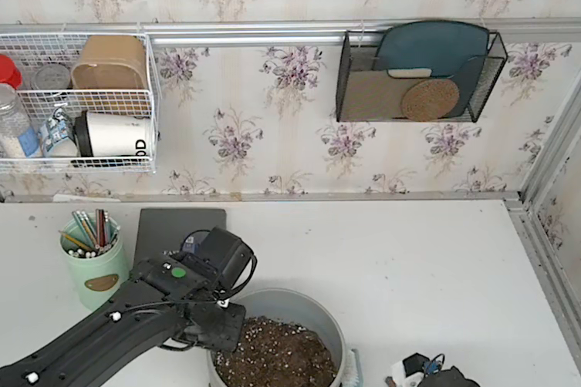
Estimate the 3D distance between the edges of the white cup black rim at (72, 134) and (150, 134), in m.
0.125
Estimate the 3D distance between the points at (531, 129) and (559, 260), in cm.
27.9
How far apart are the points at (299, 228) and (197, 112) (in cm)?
31.5
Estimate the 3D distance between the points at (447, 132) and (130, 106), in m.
0.648
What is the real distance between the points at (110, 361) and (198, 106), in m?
0.632
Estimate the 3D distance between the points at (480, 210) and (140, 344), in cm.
92.2
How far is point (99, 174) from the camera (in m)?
1.232
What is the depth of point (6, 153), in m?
0.948
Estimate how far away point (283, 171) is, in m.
1.226
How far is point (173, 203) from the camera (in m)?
1.247
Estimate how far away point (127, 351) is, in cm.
53.9
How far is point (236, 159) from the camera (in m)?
1.201
